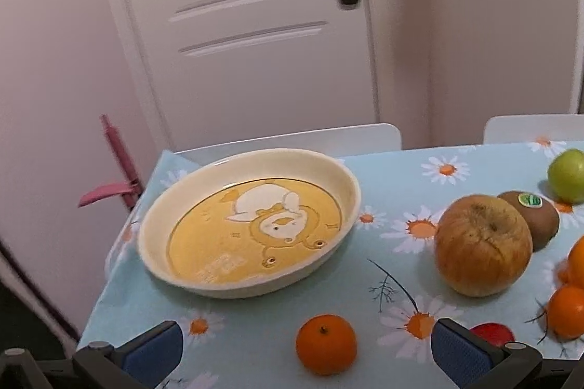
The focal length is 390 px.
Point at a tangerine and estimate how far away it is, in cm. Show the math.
Pixel: (325, 341)
Opposite edges: (296, 352), (355, 337)
Size in the image = sqrt((355 - 296)^2 + (352 - 337)^2) = 61 px
Actual size ≈ 3.7 cm
Depth = focal length * actual size / size in the image = 390 * 3.7 / 61 = 23.7 cm
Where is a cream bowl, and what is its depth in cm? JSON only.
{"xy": [319, 170], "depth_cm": 38.4}
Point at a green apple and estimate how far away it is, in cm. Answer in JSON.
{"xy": [573, 177], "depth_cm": 30.3}
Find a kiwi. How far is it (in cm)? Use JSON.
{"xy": [541, 216], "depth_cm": 26.9}
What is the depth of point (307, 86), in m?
1.23
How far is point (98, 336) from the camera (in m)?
0.26
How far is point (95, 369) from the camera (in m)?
0.08
